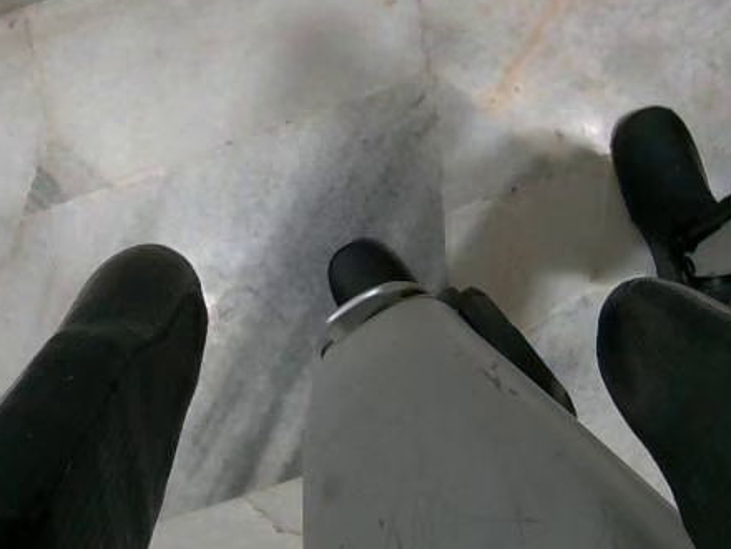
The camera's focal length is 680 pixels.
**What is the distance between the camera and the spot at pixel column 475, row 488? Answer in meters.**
0.12 m

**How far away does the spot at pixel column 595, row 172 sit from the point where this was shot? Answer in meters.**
0.59 m

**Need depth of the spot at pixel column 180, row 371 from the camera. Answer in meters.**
0.09 m

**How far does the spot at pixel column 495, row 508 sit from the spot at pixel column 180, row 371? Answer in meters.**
0.06 m

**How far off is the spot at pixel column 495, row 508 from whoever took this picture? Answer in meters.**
0.11 m

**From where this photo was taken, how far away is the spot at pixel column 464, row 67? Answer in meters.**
0.58 m

